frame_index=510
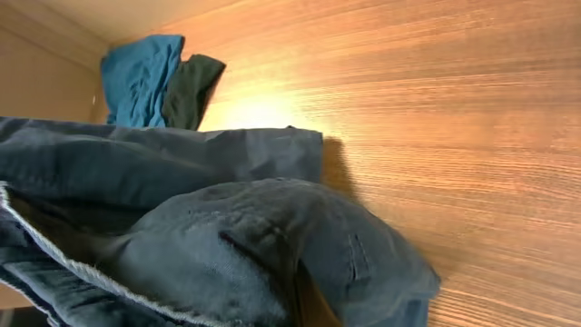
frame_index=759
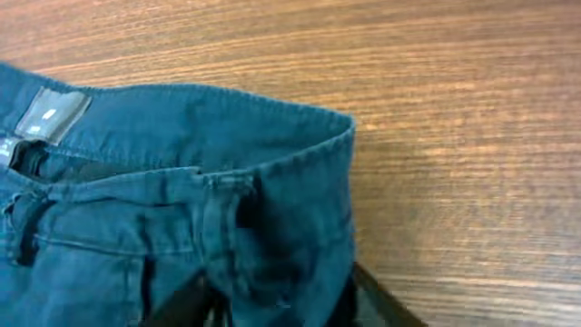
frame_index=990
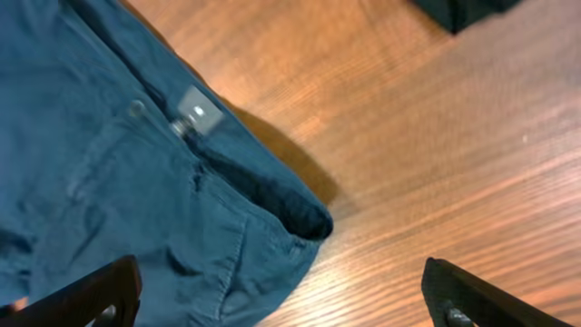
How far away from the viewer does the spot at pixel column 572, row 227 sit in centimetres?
The spot at pixel column 572, row 227 sits 23.8 centimetres from the camera.
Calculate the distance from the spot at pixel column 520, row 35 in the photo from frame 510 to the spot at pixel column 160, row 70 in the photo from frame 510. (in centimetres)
The vector from the spot at pixel column 520, row 35 in the photo from frame 510 to the spot at pixel column 160, row 70 in the photo from frame 510 has a length of 68.3 centimetres.
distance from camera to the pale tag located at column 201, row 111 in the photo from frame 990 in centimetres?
The distance from the camera to the pale tag located at column 201, row 111 in the photo from frame 990 is 29.0 centimetres.
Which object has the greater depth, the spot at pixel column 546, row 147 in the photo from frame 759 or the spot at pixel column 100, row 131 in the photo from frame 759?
Of the pair the spot at pixel column 546, row 147 in the photo from frame 759 and the spot at pixel column 100, row 131 in the photo from frame 759, the one farther out is the spot at pixel column 100, row 131 in the photo from frame 759.
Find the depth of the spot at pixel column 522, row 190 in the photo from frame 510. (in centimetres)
The spot at pixel column 522, row 190 in the photo from frame 510 is at a depth of 32.5 centimetres.
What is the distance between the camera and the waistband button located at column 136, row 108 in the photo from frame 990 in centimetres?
The range from the camera to the waistband button located at column 136, row 108 in the photo from frame 990 is 30.6 centimetres.
